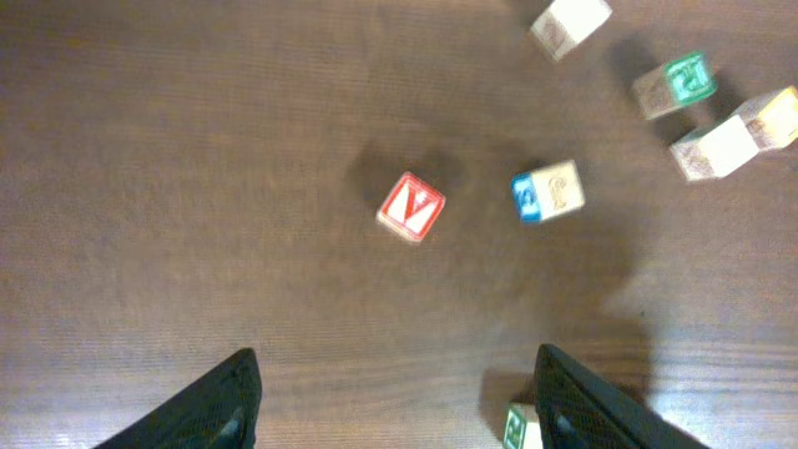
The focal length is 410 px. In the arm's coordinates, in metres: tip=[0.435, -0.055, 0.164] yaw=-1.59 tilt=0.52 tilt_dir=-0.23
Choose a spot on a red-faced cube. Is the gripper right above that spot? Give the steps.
Red-faced cube: pixel (412, 207)
Where the gripper would land: (366, 290)
Offset right in the picture ≈ 0.025 m
Offset up in the picture ≈ 0.052 m
Picture right, in the arm's axes = (cos(yaw), sin(yaw)) = (cos(-1.59), sin(-1.59)) = (-0.019, -1.000)
Picture up, in the arm's axes = (-sin(yaw), cos(yaw)) = (1.000, -0.019)
Move = offset right · picture right + offset up · picture up = 0.025 · (-0.019, -1.000) + 0.052 · (1.000, -0.019) = (0.052, -0.026) m
Goal = tip + move = (0.435, -0.055) + (0.052, -0.026) = (0.487, -0.081) m
Distance to move = √(0.052² + (-0.026)²) = 0.058 m
Lined up (within 0.02 m)? 0.058 ≥ 0.02, so no
